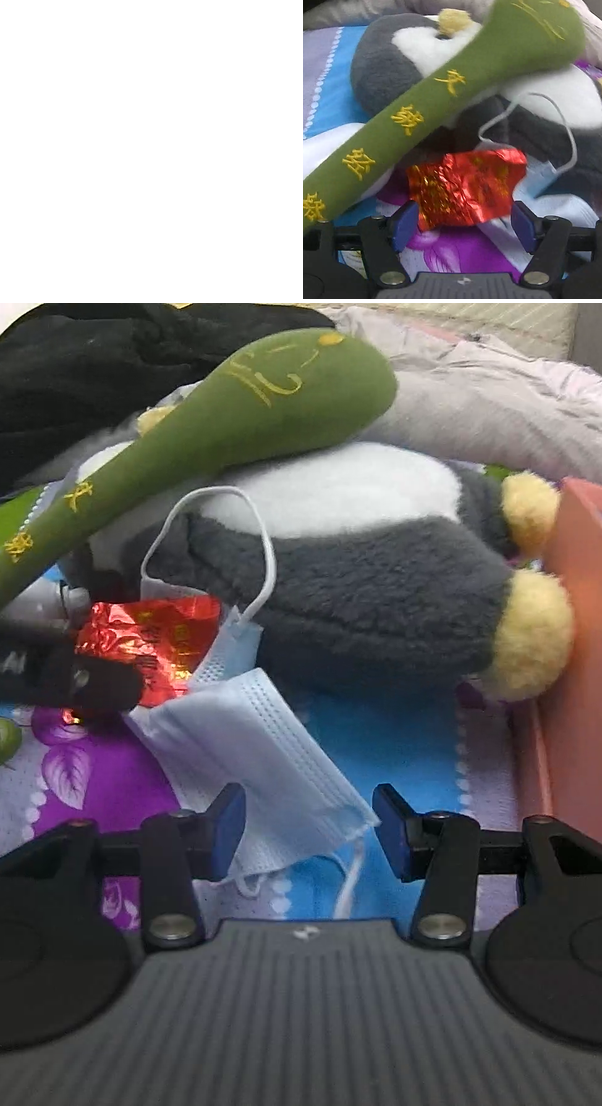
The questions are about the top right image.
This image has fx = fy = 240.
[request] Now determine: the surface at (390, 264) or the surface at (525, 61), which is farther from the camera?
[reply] the surface at (525, 61)
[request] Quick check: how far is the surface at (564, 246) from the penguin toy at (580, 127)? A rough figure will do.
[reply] 134mm
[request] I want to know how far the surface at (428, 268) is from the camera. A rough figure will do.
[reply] 164mm
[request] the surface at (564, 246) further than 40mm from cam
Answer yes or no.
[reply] yes
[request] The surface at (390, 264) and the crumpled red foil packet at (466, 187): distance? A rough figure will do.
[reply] 115mm
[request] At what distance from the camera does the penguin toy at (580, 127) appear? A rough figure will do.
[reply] 180mm
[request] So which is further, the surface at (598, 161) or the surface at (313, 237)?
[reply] the surface at (598, 161)
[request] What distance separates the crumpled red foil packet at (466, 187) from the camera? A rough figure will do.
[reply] 178mm
